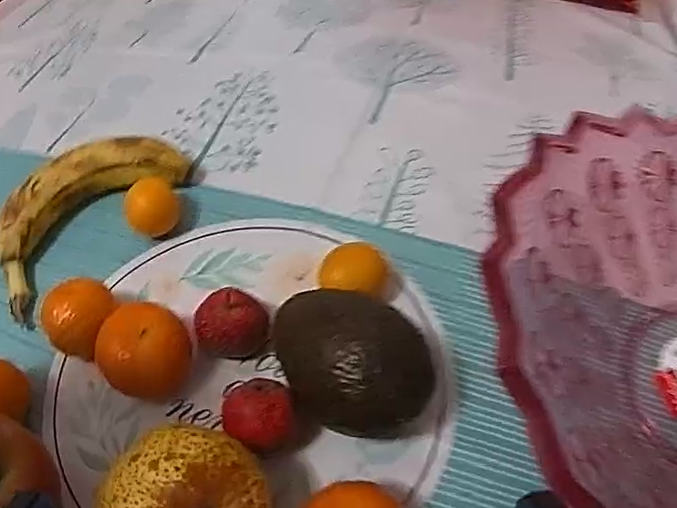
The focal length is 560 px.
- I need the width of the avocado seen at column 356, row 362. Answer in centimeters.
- The avocado seen at column 356, row 362 has a width of 6.5 cm.
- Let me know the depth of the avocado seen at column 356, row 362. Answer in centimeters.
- From where the picture was taken, the avocado seen at column 356, row 362 is about 20.9 cm away.
